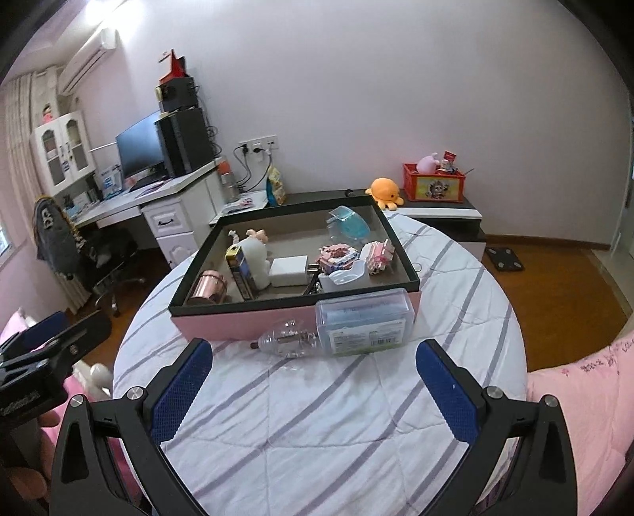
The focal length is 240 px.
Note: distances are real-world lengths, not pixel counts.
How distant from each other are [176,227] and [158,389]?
4.151 ft

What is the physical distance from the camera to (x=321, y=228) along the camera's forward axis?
0.435 m

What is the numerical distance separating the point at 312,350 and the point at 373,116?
4.423 ft

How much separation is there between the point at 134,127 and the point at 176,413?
1.864 meters

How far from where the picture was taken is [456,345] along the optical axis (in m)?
0.218

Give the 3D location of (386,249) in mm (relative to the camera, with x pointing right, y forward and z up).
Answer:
(92, 293, 28)

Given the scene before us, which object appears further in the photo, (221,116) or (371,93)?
(221,116)

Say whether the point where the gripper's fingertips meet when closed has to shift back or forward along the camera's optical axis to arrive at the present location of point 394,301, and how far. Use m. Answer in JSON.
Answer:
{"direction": "forward", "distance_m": 0.081}

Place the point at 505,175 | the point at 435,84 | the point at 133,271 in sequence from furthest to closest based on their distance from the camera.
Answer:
the point at 133,271
the point at 505,175
the point at 435,84

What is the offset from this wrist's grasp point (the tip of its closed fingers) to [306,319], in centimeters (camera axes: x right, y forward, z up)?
(-0.7, 11.5, -1.1)

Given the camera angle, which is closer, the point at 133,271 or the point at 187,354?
the point at 187,354

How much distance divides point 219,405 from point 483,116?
1726 millimetres

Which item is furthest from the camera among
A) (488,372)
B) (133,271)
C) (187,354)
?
(133,271)

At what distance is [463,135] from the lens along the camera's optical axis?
1084 mm

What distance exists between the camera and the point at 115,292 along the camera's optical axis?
1599 mm

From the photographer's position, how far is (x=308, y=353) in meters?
0.241

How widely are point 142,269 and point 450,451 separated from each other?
2375 millimetres

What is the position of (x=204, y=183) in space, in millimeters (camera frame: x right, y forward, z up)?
(-599, 1206, 494)

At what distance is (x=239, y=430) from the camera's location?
0.599 ft

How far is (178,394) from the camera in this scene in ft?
0.236

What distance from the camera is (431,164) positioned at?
109.6 cm

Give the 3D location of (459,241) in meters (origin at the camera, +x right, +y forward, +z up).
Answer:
(0.762, 1.101, 0.156)

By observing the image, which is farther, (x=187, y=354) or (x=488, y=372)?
(x=488, y=372)

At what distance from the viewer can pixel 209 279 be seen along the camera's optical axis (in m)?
0.298

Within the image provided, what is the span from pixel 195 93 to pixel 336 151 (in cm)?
94.5

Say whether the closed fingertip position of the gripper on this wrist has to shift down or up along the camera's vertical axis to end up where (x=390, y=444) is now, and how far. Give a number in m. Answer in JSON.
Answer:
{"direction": "down", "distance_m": 0.104}

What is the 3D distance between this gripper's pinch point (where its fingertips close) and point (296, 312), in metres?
0.111
